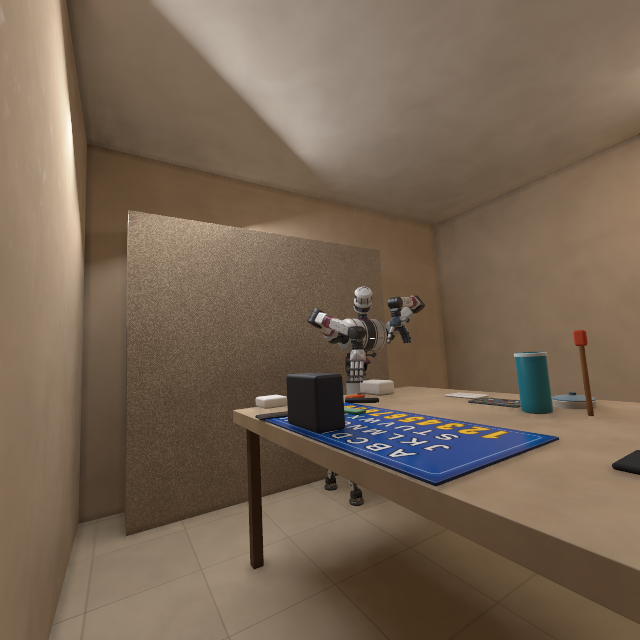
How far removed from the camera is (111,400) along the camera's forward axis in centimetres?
222.6

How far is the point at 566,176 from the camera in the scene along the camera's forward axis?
116.96 inches

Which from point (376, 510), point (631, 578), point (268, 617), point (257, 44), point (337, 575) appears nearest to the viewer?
point (631, 578)

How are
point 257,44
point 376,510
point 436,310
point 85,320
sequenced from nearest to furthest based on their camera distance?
point 257,44 < point 376,510 < point 85,320 < point 436,310

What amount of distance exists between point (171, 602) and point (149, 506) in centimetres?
73.7

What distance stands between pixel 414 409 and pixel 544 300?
8.202 feet

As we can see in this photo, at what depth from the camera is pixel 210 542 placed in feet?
5.81

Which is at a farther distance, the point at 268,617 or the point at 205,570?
the point at 205,570

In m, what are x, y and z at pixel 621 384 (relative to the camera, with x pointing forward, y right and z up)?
(2.633, 2.418, -0.517)

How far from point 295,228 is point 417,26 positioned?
1.78 metres

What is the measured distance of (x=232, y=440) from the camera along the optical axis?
224.8 centimetres

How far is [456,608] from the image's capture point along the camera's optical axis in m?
1.23

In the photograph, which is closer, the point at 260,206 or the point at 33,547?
the point at 33,547

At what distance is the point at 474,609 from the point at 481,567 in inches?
10.60

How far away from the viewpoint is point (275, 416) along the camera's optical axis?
1.33m

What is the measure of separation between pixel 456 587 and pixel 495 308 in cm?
282.7

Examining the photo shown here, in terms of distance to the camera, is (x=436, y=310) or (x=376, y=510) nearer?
(x=376, y=510)

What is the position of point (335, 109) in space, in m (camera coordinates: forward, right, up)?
(2.132, 0.101, 1.367)

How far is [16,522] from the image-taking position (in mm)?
798

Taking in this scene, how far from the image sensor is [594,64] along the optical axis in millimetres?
1892

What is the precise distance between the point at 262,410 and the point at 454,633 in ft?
3.55

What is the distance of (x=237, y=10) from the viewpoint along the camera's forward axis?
1.49 m

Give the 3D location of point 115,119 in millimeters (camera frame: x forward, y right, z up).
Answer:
(2116, -1318, 1292)
